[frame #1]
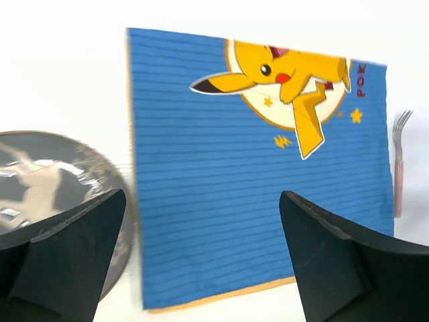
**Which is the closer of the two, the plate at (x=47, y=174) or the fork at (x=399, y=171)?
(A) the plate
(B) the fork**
A

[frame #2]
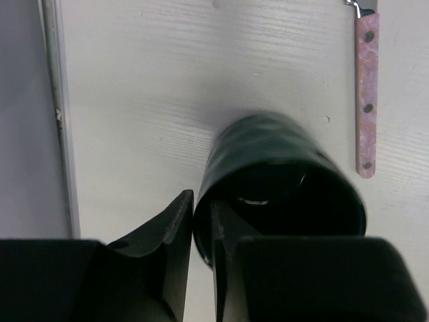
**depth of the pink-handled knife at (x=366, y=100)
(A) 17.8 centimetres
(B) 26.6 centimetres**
A

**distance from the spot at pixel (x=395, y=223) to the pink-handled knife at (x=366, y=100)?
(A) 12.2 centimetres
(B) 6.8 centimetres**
A

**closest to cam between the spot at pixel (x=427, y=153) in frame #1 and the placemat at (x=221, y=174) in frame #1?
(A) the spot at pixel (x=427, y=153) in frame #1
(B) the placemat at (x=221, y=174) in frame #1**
B

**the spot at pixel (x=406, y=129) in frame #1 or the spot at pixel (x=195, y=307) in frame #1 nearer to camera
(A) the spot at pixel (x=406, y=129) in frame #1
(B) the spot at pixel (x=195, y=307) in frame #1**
B

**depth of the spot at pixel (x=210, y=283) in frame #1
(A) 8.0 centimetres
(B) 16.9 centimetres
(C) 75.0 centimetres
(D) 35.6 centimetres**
D

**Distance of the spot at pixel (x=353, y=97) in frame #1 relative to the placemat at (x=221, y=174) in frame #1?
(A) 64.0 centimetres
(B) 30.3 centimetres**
B

